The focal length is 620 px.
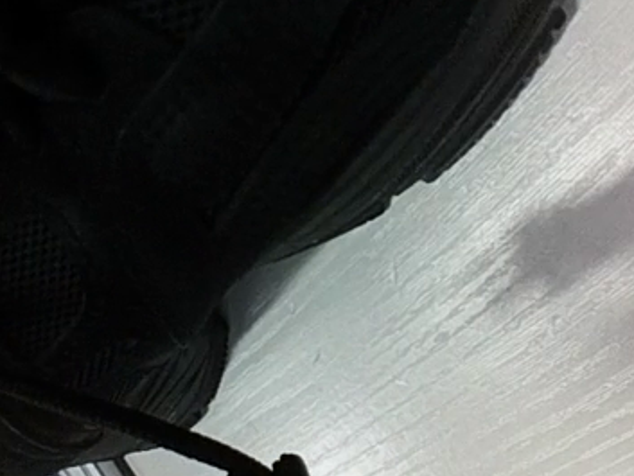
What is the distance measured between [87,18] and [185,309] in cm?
5.3

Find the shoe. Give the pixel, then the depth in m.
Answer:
(214, 38), 0.068 m

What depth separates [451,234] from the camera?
0.130m

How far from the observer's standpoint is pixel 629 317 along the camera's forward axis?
11.0 cm

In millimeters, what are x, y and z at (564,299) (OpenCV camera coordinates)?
(50, 13, 118)

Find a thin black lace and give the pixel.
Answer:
(151, 428)

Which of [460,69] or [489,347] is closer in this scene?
[460,69]

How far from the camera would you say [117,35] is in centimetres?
7.0

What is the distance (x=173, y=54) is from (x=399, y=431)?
0.121m

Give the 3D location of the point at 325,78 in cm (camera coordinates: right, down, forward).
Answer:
(0.1, -2.0, 7.5)

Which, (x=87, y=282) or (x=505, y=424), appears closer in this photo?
(x=87, y=282)

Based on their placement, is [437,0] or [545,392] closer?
[437,0]

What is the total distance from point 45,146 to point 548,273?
0.095m

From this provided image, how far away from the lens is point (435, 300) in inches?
5.43

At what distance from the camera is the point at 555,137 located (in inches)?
4.30

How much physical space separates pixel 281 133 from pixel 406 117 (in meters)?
0.022

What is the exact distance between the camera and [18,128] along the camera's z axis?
80 millimetres

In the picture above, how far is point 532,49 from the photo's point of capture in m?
0.097

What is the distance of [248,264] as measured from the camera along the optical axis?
0.107m
